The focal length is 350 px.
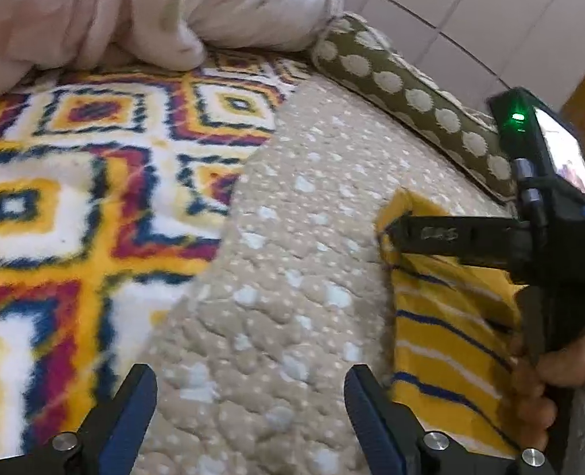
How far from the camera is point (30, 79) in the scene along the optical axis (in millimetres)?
215

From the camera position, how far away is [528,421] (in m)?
0.146

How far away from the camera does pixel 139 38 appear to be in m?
0.250

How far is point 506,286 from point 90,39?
39.5cm

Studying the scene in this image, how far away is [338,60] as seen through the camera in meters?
0.481

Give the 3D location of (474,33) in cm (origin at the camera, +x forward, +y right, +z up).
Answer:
(151.2, 101.4, 113.1)

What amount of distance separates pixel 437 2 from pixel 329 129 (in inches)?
70.57

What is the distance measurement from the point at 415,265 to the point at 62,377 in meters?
0.217

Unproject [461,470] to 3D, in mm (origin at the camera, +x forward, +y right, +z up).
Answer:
(60, 40, -50)

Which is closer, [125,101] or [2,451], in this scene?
[2,451]

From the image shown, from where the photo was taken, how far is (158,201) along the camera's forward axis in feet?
0.612

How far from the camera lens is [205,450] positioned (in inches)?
4.34

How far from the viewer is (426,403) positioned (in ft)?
0.549

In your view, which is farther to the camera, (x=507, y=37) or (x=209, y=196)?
(x=507, y=37)

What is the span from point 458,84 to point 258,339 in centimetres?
203.2

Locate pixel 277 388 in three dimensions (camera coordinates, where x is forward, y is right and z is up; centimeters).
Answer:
(14.3, -0.6, -6.5)

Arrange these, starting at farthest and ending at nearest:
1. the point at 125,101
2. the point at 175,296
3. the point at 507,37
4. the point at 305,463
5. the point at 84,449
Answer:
the point at 507,37
the point at 125,101
the point at 175,296
the point at 305,463
the point at 84,449

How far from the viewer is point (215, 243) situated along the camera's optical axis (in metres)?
0.184

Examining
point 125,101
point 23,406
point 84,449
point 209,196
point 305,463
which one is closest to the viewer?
point 84,449

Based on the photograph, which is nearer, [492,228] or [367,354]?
[492,228]

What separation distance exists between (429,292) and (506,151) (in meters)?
0.105

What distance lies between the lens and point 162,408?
114 mm

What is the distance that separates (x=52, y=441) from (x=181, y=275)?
10.8 centimetres
